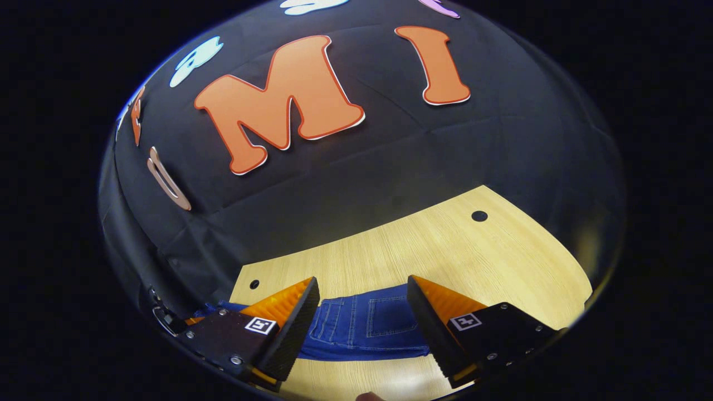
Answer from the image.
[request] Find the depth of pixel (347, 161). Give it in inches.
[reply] Maybe 17 in.
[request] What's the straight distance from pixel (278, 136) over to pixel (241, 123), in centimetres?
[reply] About 10 cm.
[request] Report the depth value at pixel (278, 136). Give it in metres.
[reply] Pixel (278, 136) sits about 0.35 m away.
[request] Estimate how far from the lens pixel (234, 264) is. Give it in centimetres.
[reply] I'd say 64 cm.
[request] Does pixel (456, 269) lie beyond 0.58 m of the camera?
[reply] nope
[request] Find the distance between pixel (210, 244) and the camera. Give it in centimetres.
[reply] Roughly 55 cm from the viewpoint.
